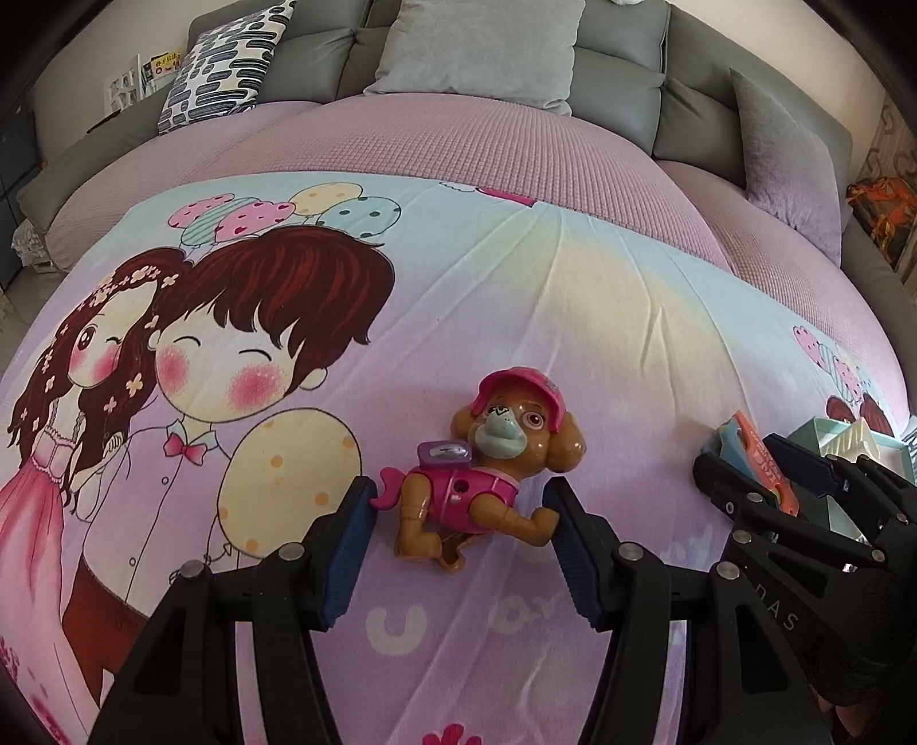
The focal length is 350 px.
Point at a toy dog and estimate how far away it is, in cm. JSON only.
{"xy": [520, 430], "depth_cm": 11.0}
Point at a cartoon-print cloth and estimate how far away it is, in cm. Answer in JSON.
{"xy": [654, 345], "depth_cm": 18.0}
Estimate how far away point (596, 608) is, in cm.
6.4
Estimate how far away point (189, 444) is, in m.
0.126
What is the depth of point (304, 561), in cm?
7.2
